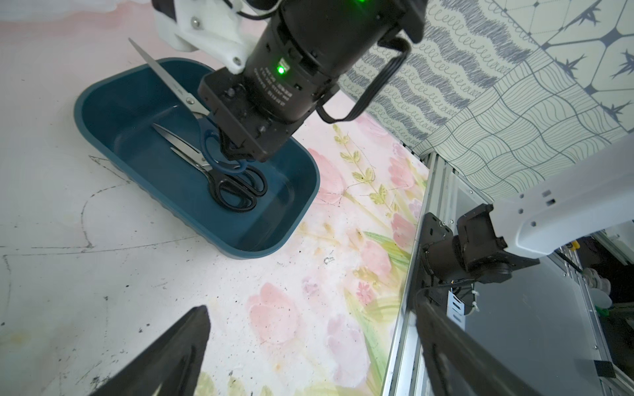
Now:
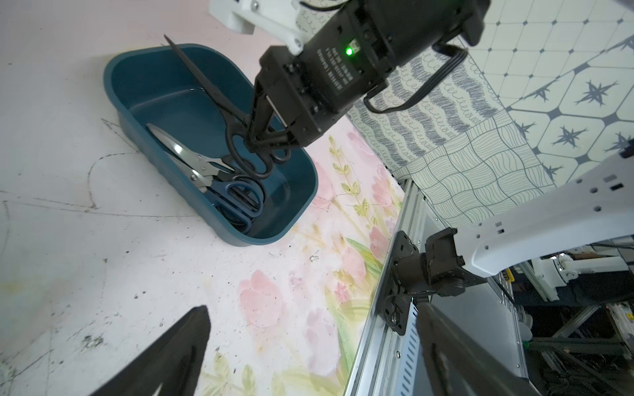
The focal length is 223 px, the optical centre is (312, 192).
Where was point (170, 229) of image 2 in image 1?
[169, 255]
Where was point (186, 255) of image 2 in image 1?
[188, 279]
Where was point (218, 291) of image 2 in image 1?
[225, 312]
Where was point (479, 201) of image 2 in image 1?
[521, 163]
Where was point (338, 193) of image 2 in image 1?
[350, 184]
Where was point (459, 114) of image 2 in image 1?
[482, 66]
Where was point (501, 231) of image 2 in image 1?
[551, 201]
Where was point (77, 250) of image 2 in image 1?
[77, 292]
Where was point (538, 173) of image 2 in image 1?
[596, 116]
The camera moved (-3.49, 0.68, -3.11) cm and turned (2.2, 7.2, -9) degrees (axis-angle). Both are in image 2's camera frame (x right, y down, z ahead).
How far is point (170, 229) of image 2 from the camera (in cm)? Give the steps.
In image 1: (169, 255)
Lens distortion: small
Corrected for the turn = (169, 255) rotated by (-2.2, -7.2, 9) degrees = (114, 243)
Parallax in x = 114 - 170 = -56 px
Pixels from centre = 114 - 312 = -198 px
Depth = (focal length * move right - pixels from centre * move ahead) / parallax = (223 * (-3.49) - (-198) * (-3.11)) / (-56) = (-778.27 - 615.78) / (-56) = -1394.05 / (-56) = 24.9 cm
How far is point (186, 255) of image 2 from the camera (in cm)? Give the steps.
In image 1: (188, 279)
Lens distortion: small
Corrected for the turn = (188, 279) rotated by (-2.2, -7.2, 9) degrees = (131, 272)
Parallax in x = 131 - 186 = -55 px
Pixels from centre = 131 - 312 = -181 px
Depth = (focal length * move right - pixels from centre * move ahead) / parallax = (223 * (-3.49) - (-181) * (-3.11)) / (-55) = (-778.27 - 562.91) / (-55) = -1341.18 / (-55) = 24.4 cm
